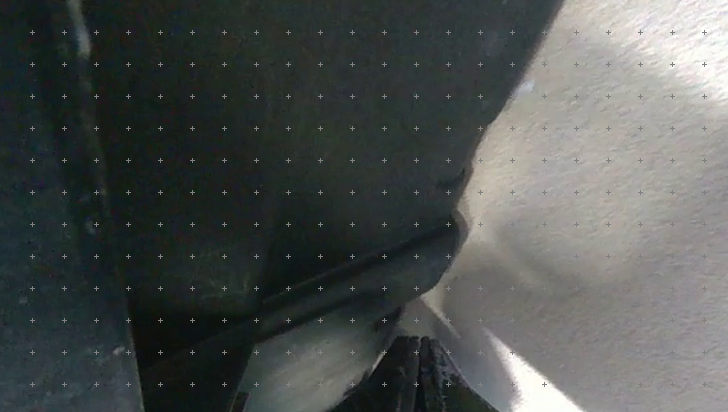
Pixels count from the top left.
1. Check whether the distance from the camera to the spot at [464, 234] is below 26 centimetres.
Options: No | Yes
Yes
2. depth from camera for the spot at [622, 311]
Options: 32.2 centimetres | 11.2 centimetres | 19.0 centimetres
11.2 centimetres
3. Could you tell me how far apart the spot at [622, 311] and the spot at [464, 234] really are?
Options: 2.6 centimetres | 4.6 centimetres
4.6 centimetres
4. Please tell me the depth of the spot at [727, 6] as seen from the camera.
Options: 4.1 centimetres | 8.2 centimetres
8.2 centimetres
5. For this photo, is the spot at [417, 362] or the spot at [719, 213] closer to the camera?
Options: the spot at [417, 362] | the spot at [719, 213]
the spot at [719, 213]
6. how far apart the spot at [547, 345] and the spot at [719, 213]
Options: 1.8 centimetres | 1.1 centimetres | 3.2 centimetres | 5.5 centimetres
5.5 centimetres
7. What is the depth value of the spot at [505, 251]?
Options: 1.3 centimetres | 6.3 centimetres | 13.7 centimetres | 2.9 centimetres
13.7 centimetres
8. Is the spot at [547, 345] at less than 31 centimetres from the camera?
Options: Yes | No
Yes
